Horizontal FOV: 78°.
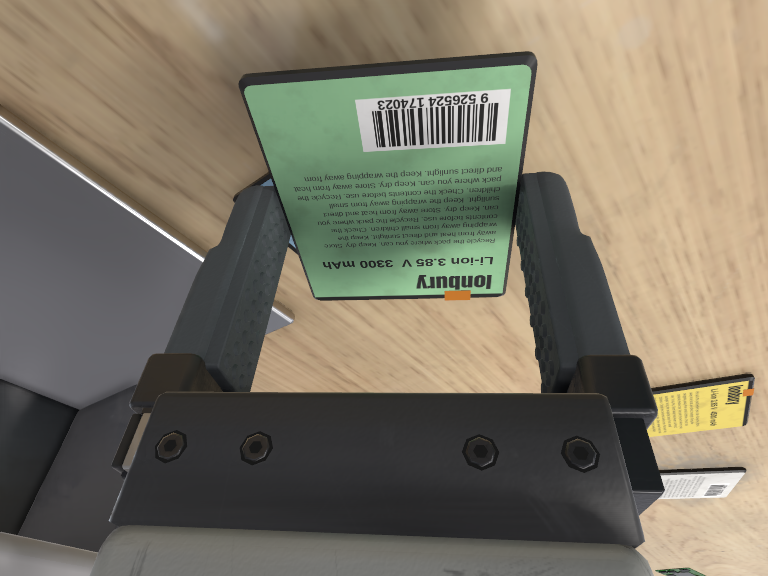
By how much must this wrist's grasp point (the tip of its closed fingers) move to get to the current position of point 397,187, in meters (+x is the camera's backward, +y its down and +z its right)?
(0.009, -0.002, 0.000)

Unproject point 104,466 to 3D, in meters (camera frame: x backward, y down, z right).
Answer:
(-0.246, 0.092, -0.144)

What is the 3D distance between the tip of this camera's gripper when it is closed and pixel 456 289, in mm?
36

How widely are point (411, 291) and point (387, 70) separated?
0.070 metres

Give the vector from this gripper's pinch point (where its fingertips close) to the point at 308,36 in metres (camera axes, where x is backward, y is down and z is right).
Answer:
(-0.001, -0.045, -0.024)

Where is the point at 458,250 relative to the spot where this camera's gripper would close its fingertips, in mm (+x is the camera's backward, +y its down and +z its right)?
(-7, 12, 17)

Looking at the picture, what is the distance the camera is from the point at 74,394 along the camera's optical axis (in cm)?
29.9

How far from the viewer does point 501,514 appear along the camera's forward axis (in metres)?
0.059

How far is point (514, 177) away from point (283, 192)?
0.189 ft

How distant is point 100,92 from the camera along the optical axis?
145mm

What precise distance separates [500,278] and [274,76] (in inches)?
3.28

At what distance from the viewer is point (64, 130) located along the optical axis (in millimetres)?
157

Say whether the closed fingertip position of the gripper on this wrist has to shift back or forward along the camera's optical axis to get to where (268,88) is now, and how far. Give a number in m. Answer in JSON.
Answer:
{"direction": "back", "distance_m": 0.028}

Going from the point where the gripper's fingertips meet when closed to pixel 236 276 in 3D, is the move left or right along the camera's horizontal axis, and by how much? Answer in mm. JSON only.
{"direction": "left", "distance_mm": 36}

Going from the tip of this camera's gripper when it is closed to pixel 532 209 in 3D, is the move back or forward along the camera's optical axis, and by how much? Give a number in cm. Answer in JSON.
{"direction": "back", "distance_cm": 1.9}

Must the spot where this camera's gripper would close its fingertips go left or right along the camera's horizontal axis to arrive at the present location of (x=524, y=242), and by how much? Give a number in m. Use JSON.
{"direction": "right", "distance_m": 0.030}

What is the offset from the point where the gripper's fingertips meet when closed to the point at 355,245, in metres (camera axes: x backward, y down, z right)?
(-0.008, 0.011, -0.012)

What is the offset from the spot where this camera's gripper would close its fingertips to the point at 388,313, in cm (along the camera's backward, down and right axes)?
(-9.6, 3.5, -0.2)

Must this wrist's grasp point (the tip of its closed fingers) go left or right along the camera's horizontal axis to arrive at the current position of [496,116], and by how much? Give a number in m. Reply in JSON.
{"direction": "right", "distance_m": 0.020}

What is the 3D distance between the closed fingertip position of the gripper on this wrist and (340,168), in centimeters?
2.0
